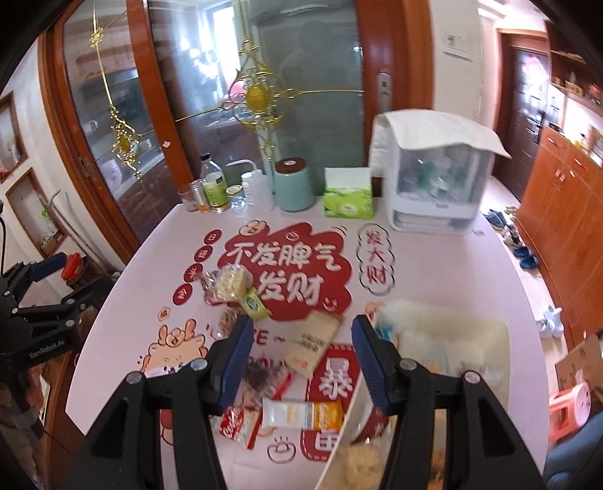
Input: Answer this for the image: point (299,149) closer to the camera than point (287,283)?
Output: No.
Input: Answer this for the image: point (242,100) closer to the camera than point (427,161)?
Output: No.
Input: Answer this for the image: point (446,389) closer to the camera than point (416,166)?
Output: Yes.
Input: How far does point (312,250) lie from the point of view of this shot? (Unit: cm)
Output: 54.0
